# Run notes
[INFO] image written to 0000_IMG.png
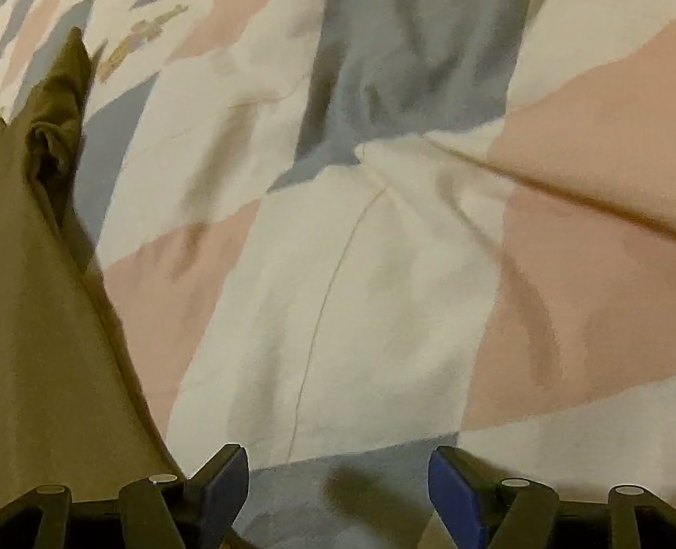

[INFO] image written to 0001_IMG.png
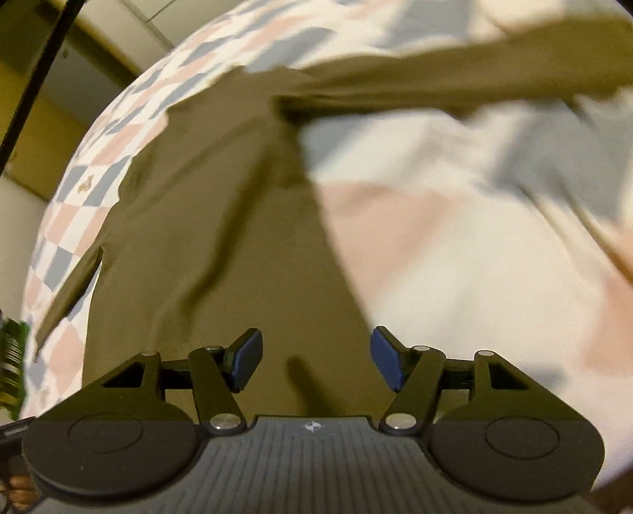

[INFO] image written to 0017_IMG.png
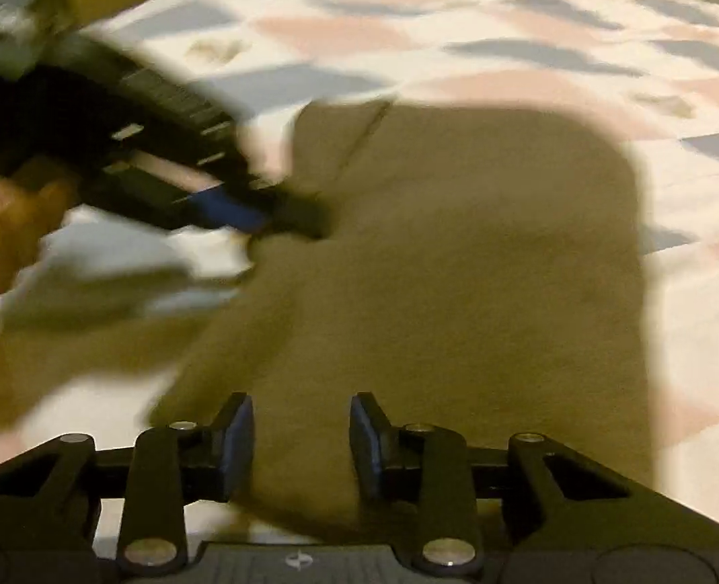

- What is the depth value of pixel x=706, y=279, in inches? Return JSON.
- {"answer_in": 9.4}
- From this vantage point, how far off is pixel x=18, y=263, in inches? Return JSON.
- {"answer_in": 6.6}
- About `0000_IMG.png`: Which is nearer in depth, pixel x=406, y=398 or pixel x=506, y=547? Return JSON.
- {"answer": "pixel x=506, y=547"}
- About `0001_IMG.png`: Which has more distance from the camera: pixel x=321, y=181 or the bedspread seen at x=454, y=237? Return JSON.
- {"answer": "pixel x=321, y=181"}
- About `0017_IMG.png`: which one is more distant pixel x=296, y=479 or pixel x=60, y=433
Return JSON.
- {"answer": "pixel x=60, y=433"}
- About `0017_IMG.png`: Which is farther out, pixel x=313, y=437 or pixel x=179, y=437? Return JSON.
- {"answer": "pixel x=313, y=437"}
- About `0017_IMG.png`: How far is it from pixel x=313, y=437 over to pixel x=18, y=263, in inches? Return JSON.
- {"answer_in": 5.3}
